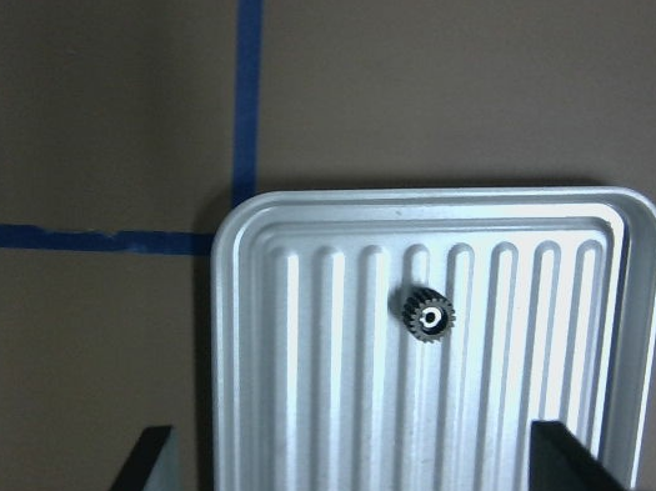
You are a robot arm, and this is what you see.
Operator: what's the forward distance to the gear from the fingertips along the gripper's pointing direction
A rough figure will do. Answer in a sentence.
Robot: The remaining forward travel before the fingers are even with the gear is 4 inches.
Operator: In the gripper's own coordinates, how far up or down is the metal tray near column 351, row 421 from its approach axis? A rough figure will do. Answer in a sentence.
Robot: The up/down offset of the metal tray near column 351, row 421 from the tool axis, in the gripper frame, is 2 inches down.
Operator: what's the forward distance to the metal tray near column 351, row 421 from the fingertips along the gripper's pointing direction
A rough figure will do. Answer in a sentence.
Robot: The remaining forward travel before the fingers are even with the metal tray is 4 inches.
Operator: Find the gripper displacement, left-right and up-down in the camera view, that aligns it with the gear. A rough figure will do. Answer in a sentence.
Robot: To aim the arm at the gear, jog it 2 inches right and 0 inches up.
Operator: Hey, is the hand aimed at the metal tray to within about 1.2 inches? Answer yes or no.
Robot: No
